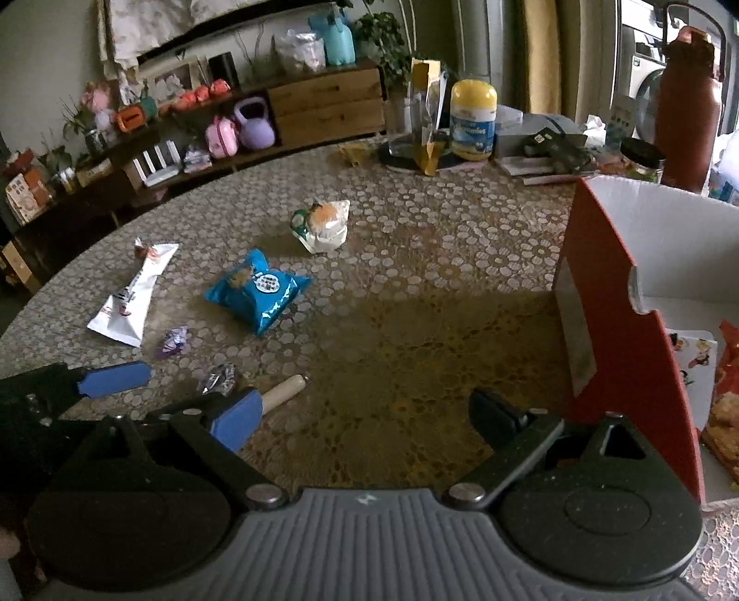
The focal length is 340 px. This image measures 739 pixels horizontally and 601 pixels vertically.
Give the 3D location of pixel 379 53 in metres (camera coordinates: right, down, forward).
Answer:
(0.061, -1.183, 1.291)

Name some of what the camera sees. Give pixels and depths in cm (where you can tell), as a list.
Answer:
- yellow-lidded tub [474,120]: 38.1 cm
- dark red flask [688,107]

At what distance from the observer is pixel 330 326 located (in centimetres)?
27.4

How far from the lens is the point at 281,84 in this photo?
4.066 feet

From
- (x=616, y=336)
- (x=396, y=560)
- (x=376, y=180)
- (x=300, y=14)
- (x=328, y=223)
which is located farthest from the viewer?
(x=300, y=14)

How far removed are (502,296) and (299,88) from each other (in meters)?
1.424

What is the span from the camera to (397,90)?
4.343 feet

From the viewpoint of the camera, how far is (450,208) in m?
0.362

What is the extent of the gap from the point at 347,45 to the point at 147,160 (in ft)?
3.874

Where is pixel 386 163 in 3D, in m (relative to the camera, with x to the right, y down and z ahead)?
(0.028, -0.202, 0.453)

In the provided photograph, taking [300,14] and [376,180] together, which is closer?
[376,180]

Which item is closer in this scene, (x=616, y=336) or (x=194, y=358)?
(x=616, y=336)

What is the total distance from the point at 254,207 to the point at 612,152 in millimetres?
536

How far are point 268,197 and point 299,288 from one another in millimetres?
225

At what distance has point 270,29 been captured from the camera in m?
1.276

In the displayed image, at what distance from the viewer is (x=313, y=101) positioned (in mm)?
1318

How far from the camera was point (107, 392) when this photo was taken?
18.1 cm

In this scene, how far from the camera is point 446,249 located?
0.317 meters
